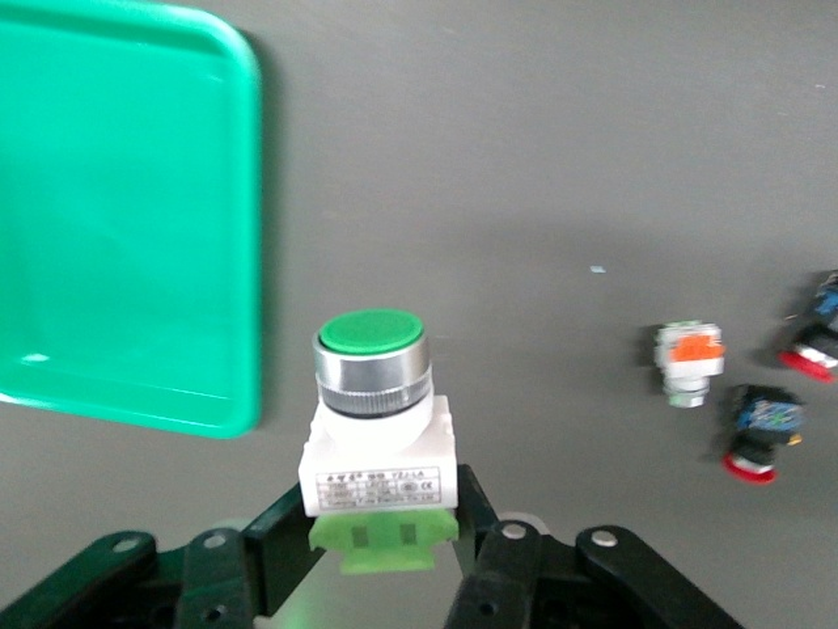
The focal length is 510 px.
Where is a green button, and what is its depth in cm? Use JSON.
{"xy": [362, 333], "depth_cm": 11.9}
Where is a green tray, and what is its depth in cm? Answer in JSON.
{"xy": [128, 98], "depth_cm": 36.4}
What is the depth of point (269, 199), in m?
0.385
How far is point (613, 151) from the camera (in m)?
0.350
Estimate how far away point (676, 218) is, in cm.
36.4
